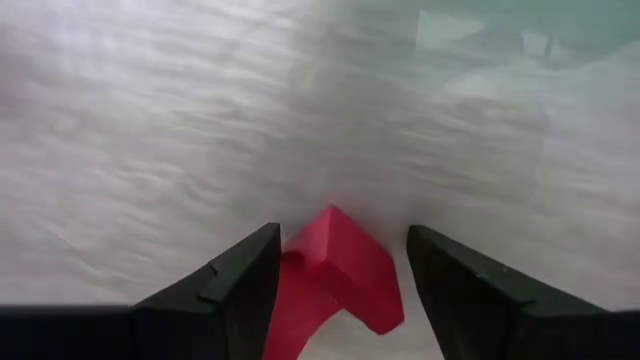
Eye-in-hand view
(1) How big is the gap between the gripper tips and the red block located at 335,270 in inches?
Solution: approx. 0.8 inches
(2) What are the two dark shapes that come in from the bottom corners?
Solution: They are the black fingers of a gripper.
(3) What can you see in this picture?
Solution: I can see a bent red object, two black gripper fingers, a pale surface and a blurry greenish area at the top right.
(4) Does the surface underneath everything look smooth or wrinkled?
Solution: It looks wrinkled, with ripples running across it.
